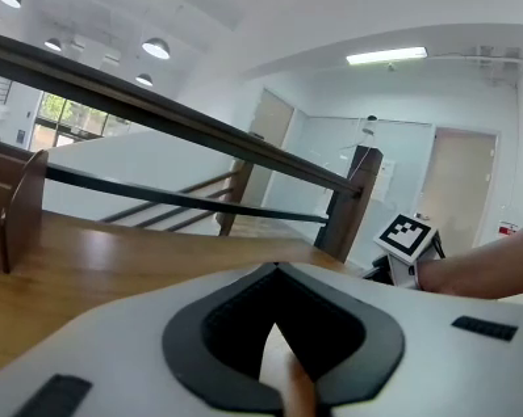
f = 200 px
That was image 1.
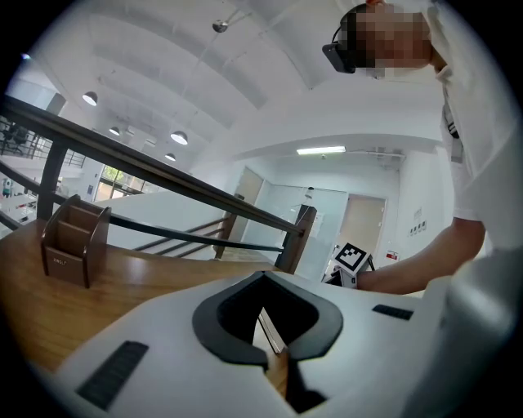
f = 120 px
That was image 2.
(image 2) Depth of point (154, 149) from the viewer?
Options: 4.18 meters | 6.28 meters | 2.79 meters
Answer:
4.18 meters
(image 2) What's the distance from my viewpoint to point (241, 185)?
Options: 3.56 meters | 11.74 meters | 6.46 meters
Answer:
3.56 meters
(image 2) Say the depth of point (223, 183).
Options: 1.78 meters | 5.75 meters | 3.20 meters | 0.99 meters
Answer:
3.20 meters
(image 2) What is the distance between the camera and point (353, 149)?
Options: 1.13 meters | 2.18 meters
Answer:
2.18 meters
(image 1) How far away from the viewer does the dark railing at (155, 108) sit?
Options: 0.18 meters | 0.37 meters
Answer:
0.37 meters
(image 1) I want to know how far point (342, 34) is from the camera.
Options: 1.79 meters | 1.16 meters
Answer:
1.16 meters
